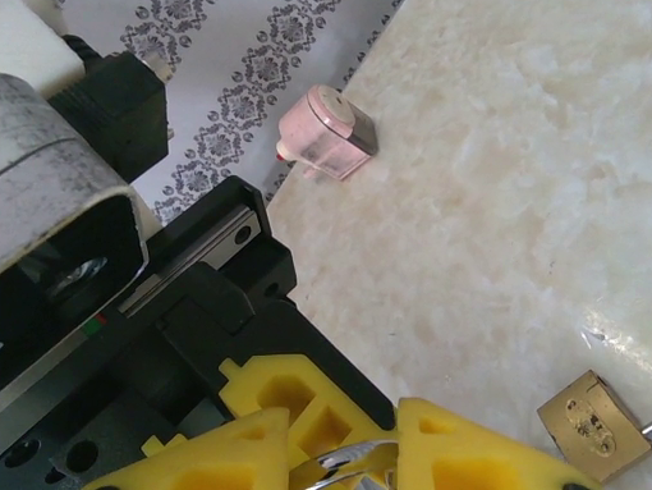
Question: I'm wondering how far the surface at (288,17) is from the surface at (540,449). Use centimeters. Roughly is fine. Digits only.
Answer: 57

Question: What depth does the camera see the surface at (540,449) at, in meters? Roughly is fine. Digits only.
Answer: 0.29

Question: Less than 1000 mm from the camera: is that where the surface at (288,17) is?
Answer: yes

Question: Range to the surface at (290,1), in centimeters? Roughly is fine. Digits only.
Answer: 63

